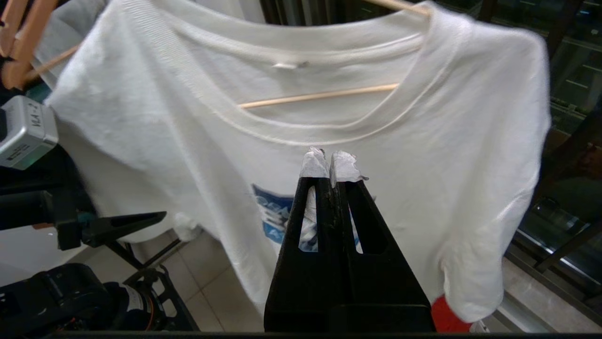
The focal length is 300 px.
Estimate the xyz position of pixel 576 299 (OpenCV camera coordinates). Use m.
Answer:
(0.743, 0.351, 0.812)

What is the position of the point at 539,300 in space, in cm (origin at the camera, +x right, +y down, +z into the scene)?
(67.6, 37.2, 85.3)

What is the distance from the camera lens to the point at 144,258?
1470 millimetres

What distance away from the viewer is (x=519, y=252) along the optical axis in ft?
2.980

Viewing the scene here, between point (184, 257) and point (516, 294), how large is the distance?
52.47 inches

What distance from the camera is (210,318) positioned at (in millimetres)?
1264

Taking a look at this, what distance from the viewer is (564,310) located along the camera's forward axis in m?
0.823

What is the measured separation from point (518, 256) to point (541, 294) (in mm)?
111

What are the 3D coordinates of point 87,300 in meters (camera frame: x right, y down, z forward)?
(-0.287, 0.174, 0.399)

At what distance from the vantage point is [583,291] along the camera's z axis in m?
0.809

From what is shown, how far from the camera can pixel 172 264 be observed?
56.73 inches

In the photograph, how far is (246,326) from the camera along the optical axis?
121.6cm

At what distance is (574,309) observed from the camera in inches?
32.17

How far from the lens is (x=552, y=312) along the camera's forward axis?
0.828 metres
